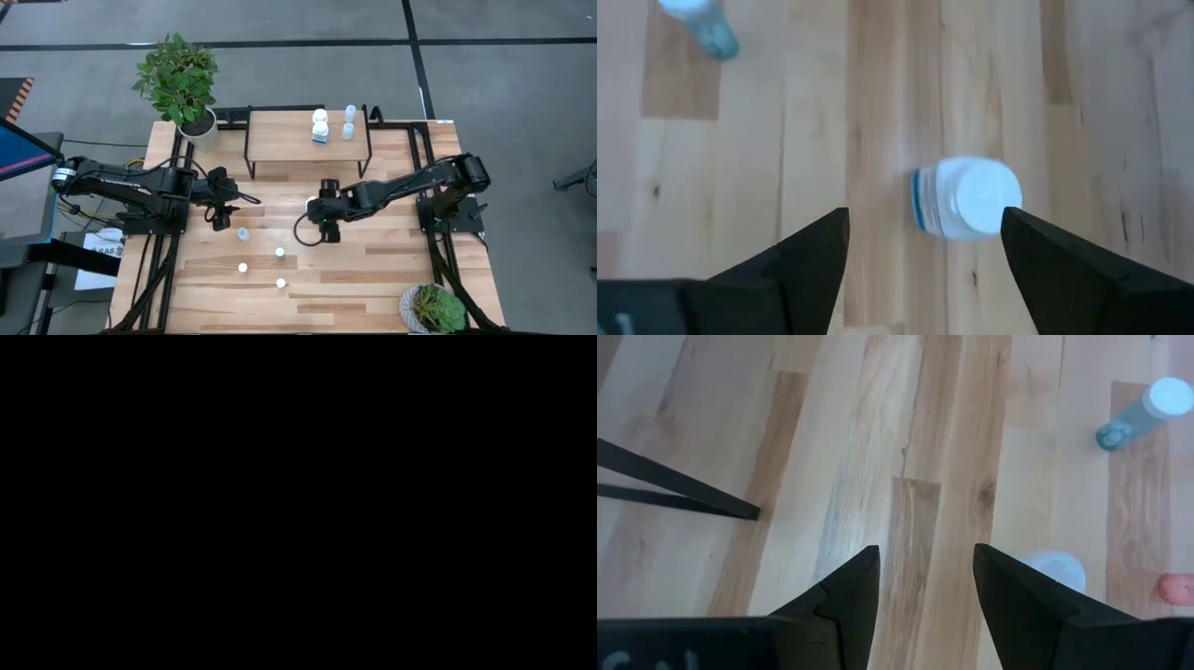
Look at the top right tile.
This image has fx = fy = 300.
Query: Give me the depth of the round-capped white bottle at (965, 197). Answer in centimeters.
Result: About 15.2 cm
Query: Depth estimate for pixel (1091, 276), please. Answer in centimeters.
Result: About 6.3 cm
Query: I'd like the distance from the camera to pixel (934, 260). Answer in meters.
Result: About 0.233 m
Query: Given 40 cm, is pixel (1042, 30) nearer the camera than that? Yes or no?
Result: Yes
